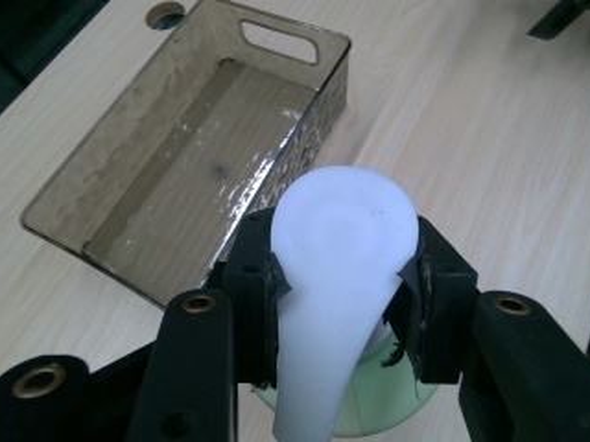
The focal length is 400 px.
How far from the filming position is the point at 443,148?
369 millimetres

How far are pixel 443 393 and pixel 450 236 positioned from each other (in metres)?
0.12

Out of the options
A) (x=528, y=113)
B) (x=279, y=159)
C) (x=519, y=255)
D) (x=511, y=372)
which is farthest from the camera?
(x=528, y=113)

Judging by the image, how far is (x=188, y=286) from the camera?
340 mm

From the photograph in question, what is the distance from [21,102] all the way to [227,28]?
248mm

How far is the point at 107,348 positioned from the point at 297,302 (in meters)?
0.30

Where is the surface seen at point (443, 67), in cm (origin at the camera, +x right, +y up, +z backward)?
(15.2, 15.8, -40.9)

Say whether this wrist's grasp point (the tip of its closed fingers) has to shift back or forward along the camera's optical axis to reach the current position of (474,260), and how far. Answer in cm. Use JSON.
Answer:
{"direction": "forward", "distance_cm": 21.2}

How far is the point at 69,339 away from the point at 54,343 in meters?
0.01

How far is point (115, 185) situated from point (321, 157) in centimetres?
19.2

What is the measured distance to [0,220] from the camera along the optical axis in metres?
0.38

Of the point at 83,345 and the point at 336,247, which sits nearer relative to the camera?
the point at 336,247

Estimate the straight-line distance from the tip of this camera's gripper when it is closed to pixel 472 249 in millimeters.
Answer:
256

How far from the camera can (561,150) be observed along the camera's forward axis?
35.8 centimetres

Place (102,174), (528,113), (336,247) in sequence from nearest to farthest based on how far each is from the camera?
(336,247) → (102,174) → (528,113)

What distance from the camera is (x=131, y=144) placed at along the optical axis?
1.190 ft

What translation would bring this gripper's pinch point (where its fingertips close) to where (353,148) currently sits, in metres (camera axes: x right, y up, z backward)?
(0.045, 0.076, -0.265)

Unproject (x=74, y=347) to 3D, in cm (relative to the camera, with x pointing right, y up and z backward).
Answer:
(-18.2, -10.4, -32.9)

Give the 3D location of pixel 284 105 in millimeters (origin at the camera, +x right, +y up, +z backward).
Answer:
(-10, 116, -403)

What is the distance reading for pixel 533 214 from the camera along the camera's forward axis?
0.34 metres

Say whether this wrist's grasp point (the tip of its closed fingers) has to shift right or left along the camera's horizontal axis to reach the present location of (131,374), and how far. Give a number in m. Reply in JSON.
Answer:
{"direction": "left", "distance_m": 0.037}

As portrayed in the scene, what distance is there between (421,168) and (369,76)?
118 millimetres

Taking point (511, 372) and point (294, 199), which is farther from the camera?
point (294, 199)

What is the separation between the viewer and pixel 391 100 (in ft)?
1.30

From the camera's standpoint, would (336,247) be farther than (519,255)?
No

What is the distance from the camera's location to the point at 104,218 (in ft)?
1.21

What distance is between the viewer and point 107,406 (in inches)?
2.48
